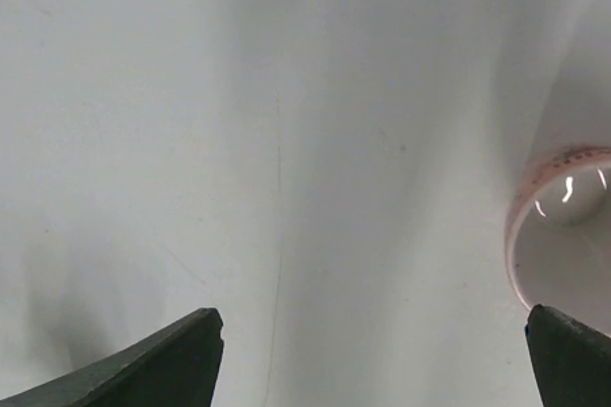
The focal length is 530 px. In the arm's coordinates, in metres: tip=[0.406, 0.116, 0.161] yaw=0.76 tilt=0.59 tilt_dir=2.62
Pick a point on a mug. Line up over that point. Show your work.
Mug: pixel (606, 233)
Going straight down, the gripper lands at: (427, 203)
Error right in the picture ~ 0.085 m
Error up in the picture ~ -0.005 m
Picture right, in the arm's axes = (cos(yaw), sin(yaw)) = (cos(0.76), sin(0.76)) = (0.725, 0.689)
Picture up, in the arm's axes = (-sin(yaw), cos(yaw)) = (-0.689, 0.725)
Move = error right * picture right + error up * picture up = 0.085 * (0.725, 0.689) + (-0.005) * (-0.689, 0.725) = (0.065, 0.055) m
Goal = tip + move = (0.406, 0.116) + (0.065, 0.055) = (0.471, 0.171) m
Distance to move = sqrt(0.065**2 + 0.055**2) = 0.085 m
Lined up before the move (within 0.02 m)? 0.085 >= 0.02, so no
